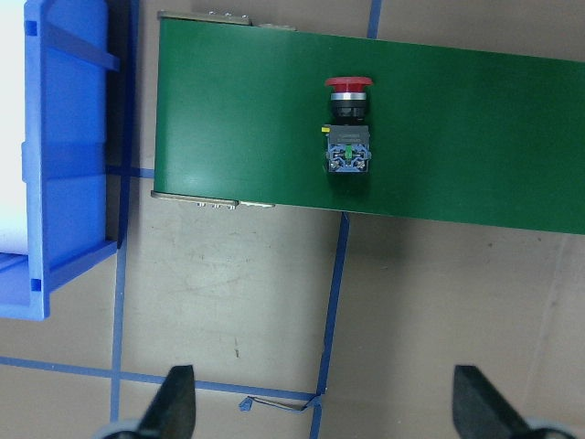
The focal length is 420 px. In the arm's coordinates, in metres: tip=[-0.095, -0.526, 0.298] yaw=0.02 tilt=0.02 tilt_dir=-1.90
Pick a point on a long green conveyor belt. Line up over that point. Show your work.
Long green conveyor belt: pixel (478, 132)
Going straight down, the gripper lands at: (310, 237)
Offset right in the picture ≈ 0.149 m
Offset up in the picture ≈ 0.104 m
Picture right, in the arm's axes = (cos(yaw), sin(yaw)) = (cos(0.02), sin(0.02)) = (1.000, 0.020)
Picture up, in the arm's axes = (-sin(yaw), cos(yaw)) = (-0.020, 1.000)
Move = offset right × picture right + offset up × picture up = 0.149 × (1.000, 0.020) + 0.104 × (-0.020, 1.000) = (0.147, 0.107) m
Target = tip + move = (-0.095, -0.526) + (0.147, 0.107) = (0.052, -0.419) m
Distance to move = √(0.147² + 0.107²) = 0.182 m
Lined up already (within 0.02 m)? 0.182 ≥ 0.02, so no
